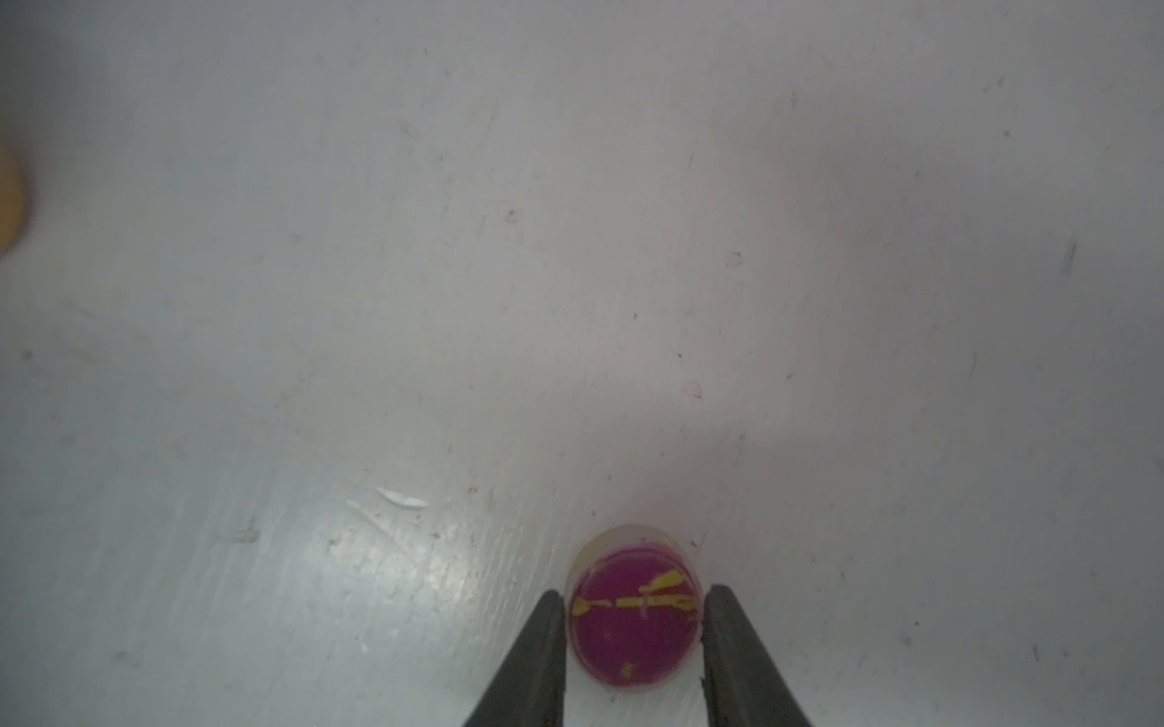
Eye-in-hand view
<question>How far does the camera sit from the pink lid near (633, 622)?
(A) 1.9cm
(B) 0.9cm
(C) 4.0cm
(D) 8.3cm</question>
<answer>(D) 8.3cm</answer>
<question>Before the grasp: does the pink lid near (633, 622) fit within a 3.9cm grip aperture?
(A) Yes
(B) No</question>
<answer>(A) Yes</answer>
